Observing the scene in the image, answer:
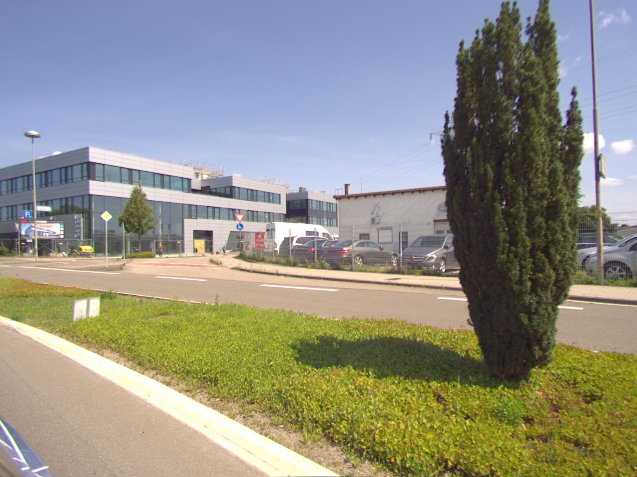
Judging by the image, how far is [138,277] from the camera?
17.9 metres

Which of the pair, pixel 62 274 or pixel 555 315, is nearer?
pixel 555 315

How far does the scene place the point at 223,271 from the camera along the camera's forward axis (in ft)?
71.1

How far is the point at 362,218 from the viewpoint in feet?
130

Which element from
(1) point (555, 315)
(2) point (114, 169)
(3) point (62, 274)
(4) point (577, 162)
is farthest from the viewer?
(2) point (114, 169)

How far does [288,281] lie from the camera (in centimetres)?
1513

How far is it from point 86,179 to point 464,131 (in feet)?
200

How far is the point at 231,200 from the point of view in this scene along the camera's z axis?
77.1 metres

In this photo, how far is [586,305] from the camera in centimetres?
842

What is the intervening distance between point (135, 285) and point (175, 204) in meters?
54.4

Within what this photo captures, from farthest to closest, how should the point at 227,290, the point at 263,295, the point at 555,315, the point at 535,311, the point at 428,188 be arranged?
1. the point at 428,188
2. the point at 227,290
3. the point at 263,295
4. the point at 535,311
5. the point at 555,315

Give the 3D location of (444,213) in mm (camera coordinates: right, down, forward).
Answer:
(11340, -2179, 35674)

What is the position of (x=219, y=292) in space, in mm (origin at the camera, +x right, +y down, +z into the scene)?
(-3030, 1611, 12182)

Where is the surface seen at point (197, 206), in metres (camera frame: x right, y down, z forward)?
(-21.26, -5.41, 69.80)

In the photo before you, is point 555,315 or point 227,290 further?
point 227,290

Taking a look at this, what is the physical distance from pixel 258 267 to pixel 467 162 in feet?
63.4

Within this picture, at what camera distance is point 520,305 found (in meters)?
8.56

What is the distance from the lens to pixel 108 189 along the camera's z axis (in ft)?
184

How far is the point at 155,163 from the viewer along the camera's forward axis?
2474 inches

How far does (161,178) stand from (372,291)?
5959cm

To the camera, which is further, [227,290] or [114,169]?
[114,169]

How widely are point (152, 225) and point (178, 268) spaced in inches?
745

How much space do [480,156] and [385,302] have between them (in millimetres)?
6308
